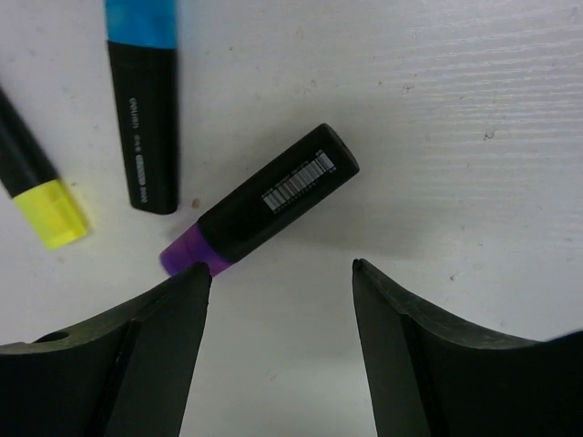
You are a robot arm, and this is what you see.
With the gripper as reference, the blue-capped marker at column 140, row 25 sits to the left.
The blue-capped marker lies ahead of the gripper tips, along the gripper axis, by 0.05 meters.
